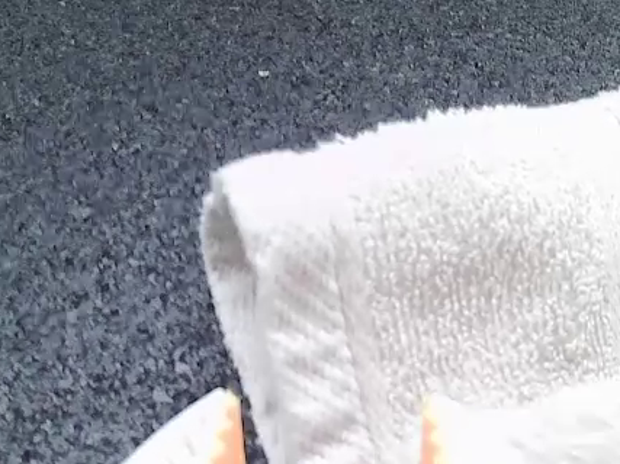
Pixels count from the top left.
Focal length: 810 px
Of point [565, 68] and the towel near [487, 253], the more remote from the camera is point [565, 68].
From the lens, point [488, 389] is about thirteen centimetres away.
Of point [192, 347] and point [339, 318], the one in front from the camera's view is point [339, 318].
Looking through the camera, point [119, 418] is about fourteen centimetres away.
